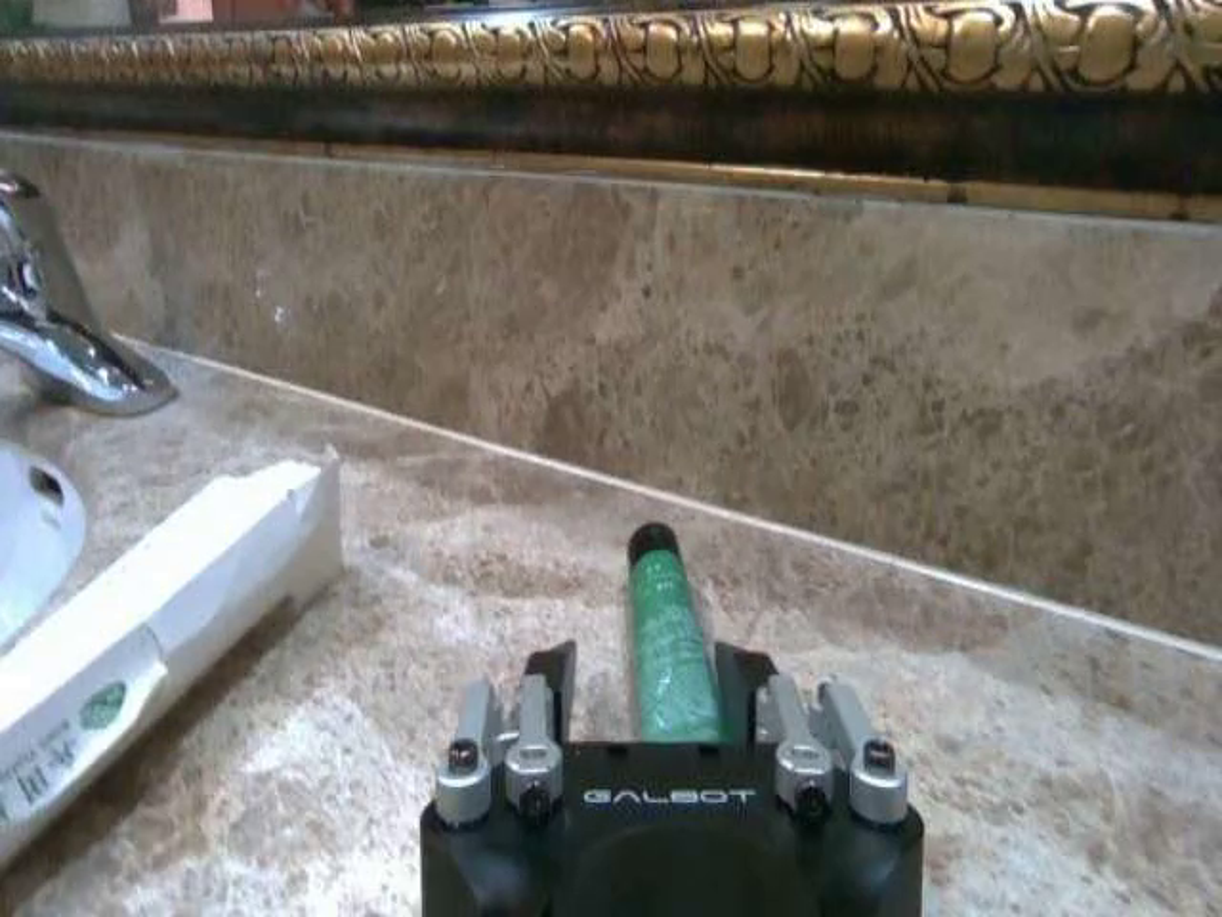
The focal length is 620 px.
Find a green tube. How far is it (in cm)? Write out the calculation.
Pixel: (676, 696)
Edge pixels: (634, 637), (699, 631)
Size in the image = sqrt((699 - 634)^2 + (637 - 631)^2) = 65 px
Physical size: about 2.4 cm
Depth = focal length * physical size / size in the image = 620 * 2.4 / 65 = 22.9 cm
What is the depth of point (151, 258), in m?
0.488
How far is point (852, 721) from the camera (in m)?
0.146
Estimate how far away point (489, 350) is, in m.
0.367
